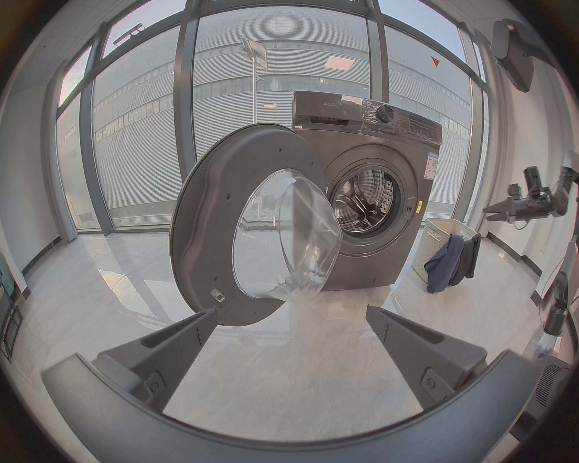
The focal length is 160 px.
1. Is the open door at <240, 223> in excess of 0.5 m from the lens?
no
2. What's the distance to point <183, 227> from the camera position? Answer in m. A rough figure will do.
0.18 m
3. Next: point <410, 144> or point <207, 127>, which is closer to the camera?
point <410, 144>
